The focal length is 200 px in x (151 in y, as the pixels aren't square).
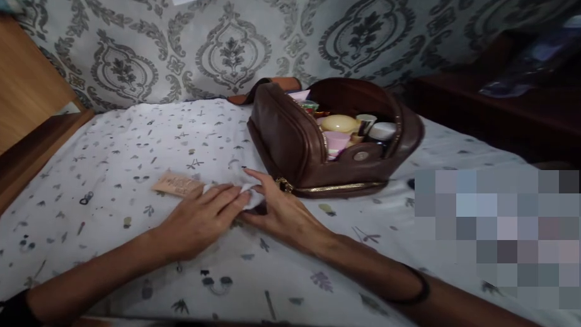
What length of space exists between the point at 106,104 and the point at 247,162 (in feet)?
2.018

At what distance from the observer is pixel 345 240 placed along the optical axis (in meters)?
0.309

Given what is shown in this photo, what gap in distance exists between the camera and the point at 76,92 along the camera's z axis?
0.414m

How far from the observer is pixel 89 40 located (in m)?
0.322

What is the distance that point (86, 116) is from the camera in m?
0.458

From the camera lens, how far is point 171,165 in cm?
39.0

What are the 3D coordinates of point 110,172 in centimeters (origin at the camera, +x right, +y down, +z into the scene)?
(-38.2, 4.1, 34.5)

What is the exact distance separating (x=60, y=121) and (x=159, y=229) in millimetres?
648

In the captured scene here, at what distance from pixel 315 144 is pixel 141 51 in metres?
0.577

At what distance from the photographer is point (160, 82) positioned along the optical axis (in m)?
0.510

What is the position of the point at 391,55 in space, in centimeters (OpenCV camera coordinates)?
(27.8, -43.1, 74.1)

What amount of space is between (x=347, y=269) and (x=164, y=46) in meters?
0.696

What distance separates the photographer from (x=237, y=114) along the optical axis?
1.849 ft

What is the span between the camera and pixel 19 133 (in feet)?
0.795

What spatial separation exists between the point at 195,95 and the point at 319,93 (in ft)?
1.241

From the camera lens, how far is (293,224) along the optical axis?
295 millimetres

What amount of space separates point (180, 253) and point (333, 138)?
27.1cm

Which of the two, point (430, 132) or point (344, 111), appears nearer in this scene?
point (344, 111)

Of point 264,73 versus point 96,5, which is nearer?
point 96,5

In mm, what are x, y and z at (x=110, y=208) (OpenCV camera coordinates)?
(-313, 126, 294)
